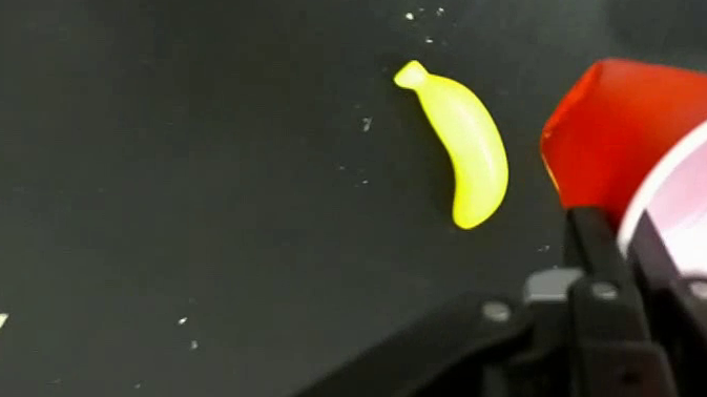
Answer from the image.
distance the yellow toy banana at <469, 143> to the surface at <243, 285>: 6.3 inches
